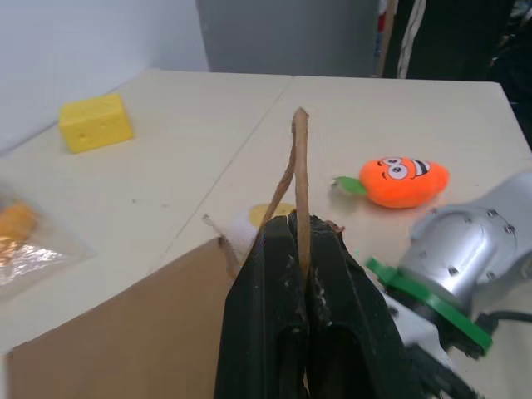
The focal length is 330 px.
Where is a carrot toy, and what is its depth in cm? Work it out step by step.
Pixel: (394, 182)
Endpoints: (339, 177), (445, 187)
Size in pixels = sqrt((445 - 339)^2 + (187 - 177)^2) = 106 px
Physical size: about 11.0 cm
Distance from the camera = focal length * physical size / size in pixels = 330 * 11.0 / 106 = 34.2 cm
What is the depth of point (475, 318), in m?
0.193
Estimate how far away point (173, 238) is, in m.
0.361
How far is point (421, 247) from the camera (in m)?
0.206
